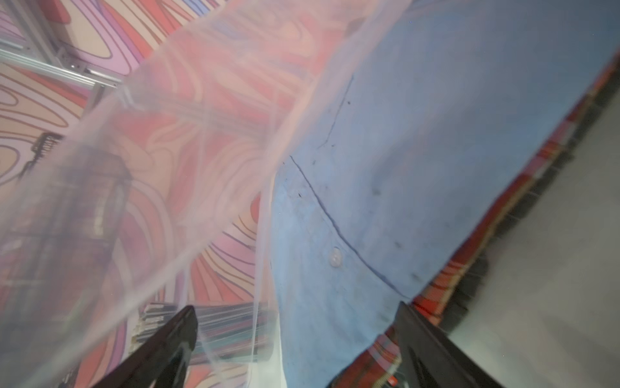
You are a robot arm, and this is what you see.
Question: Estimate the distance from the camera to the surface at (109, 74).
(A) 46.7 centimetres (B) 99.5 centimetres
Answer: (A)

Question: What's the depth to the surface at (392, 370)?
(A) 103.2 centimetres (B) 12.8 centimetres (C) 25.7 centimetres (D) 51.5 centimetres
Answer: (B)

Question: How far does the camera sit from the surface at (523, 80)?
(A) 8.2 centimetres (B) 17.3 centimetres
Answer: (A)

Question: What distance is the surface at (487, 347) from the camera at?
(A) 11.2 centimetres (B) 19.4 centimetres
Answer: (A)

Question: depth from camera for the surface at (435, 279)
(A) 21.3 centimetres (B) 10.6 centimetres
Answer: (B)

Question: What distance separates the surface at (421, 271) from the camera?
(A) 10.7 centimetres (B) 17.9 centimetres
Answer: (A)

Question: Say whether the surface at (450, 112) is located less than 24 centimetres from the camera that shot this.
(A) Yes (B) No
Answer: (A)

